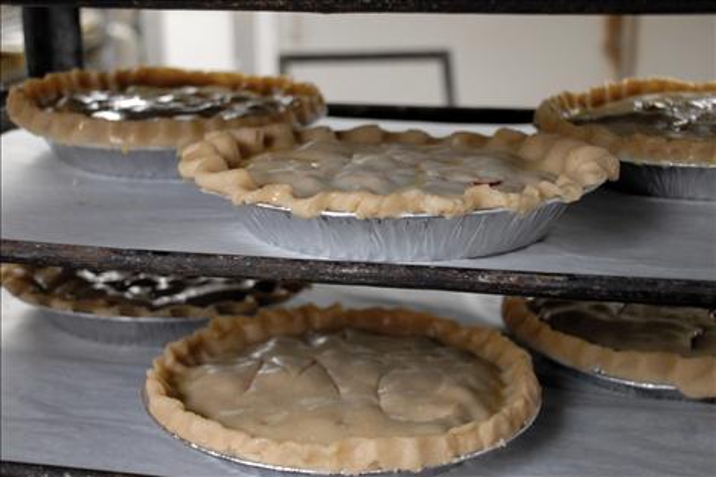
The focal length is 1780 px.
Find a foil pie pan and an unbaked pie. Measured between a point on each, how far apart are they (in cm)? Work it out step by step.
Foil pie pan: at (297, 471), depth: about 104.0 cm
Unbaked pie: at (393, 171), depth: about 110.6 cm
Offset across the image: about 18.7 cm
Depth offset = 110.6 - 104.0 = 6.6 cm
Total distance = sqrt(offset across the image^2 + depth offset^2) = sqrt(18.7^2 + 6.6^2) = 19.8 cm
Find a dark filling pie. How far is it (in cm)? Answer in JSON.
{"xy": [154, 287], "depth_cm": 133.6}
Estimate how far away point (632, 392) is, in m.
1.187
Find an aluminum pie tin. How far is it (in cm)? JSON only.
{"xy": [401, 232], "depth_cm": 100.6}
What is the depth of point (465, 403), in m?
1.110
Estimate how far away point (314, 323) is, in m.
1.262
